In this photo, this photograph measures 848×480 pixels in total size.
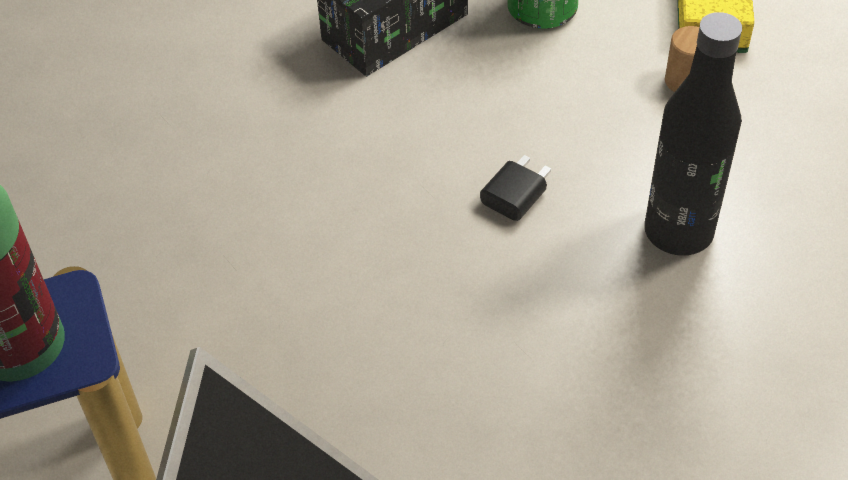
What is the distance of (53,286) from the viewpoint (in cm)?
87.9

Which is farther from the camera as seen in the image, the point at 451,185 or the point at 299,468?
the point at 451,185

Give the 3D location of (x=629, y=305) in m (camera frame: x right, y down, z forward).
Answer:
(0.168, 0.054, 1.078)

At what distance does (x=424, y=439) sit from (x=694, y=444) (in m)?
0.205

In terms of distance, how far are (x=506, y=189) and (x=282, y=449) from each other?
13.88 inches

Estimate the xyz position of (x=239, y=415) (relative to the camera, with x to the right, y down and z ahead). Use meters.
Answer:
(-0.120, 0.114, 0.856)

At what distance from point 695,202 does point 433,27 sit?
35.0 centimetres

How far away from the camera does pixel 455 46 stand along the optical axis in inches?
50.10

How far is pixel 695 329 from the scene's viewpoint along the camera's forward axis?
1062mm

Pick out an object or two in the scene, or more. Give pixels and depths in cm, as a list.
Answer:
- bottle (696, 144): 100.2 cm

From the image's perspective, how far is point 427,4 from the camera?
124.4 cm

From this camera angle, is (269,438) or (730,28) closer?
(269,438)

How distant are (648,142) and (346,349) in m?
0.344

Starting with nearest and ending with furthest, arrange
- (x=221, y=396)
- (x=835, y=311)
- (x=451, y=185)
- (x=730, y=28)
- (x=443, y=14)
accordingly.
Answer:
(x=221, y=396) < (x=730, y=28) < (x=835, y=311) < (x=451, y=185) < (x=443, y=14)

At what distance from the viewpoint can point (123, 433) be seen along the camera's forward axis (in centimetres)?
87.7

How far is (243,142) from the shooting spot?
47.27 inches

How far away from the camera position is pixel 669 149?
1.025 meters

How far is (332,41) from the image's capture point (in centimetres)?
126.4
